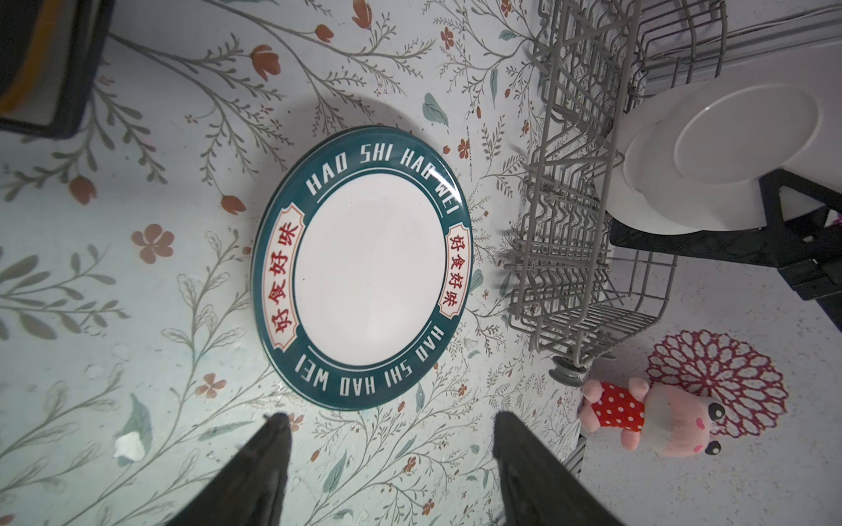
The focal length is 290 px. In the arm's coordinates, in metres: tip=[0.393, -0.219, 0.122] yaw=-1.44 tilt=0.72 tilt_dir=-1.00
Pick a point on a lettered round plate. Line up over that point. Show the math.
Lettered round plate: at (364, 245)
Spot straight below the gripper: (297, 329)
Gap right in the image ≈ 0.049 m
Gap up in the image ≈ 0.040 m
Image right, in the arm's axes = (cos(yaw), sin(yaw)) = (cos(-1.44), sin(-1.44)) = (0.130, -0.991)
Image up, in the arm's axes = (-sin(yaw), cos(yaw)) = (0.991, 0.130)
Move = gap right · image right + gap up · image up = 0.049 · (0.130, -0.991) + 0.040 · (0.991, 0.130) = (0.046, -0.043) m
Goal = tip + move = (0.393, -0.219) + (0.046, -0.043) = (0.439, -0.262) m
Distance to move = √(0.046² + (-0.043)²) = 0.063 m
Lined up already (within 0.02 m)? 0.063 ≥ 0.02, so no
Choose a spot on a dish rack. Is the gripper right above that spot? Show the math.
Dish rack: at (592, 61)
Spot straight below the gripper: (297, 329)
Gap right in the image ≈ 0.373 m
Gap up in the image ≈ 0.224 m
Image right, in the arm's axes = (cos(yaw), sin(yaw)) = (cos(-1.44), sin(-1.44)) = (0.130, -0.991)
Image up, in the arm's axes = (-sin(yaw), cos(yaw)) = (0.991, 0.130)
Move = gap right · image right + gap up · image up = 0.373 · (0.130, -0.991) + 0.224 · (0.991, 0.130) = (0.270, -0.341) m
Goal = tip + move = (0.393, -0.219) + (0.270, -0.341) = (0.663, -0.560) m
Distance to move = √(0.270² + (-0.341)²) = 0.435 m
Lined up (within 0.02 m)? 0.435 ≥ 0.02, so no
